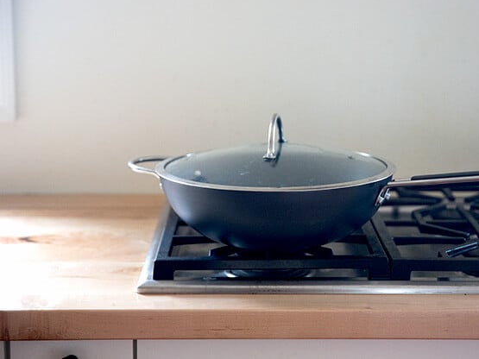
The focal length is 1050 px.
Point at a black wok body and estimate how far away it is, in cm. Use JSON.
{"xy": [274, 214], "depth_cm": 133.4}
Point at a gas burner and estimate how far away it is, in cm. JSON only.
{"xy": [268, 273], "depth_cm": 139.3}
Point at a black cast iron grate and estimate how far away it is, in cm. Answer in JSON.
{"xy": [267, 264], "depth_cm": 137.5}
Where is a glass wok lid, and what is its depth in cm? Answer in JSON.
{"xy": [276, 167], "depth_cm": 139.9}
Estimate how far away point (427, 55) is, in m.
1.776
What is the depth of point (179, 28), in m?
1.748
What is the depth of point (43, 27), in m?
1.738
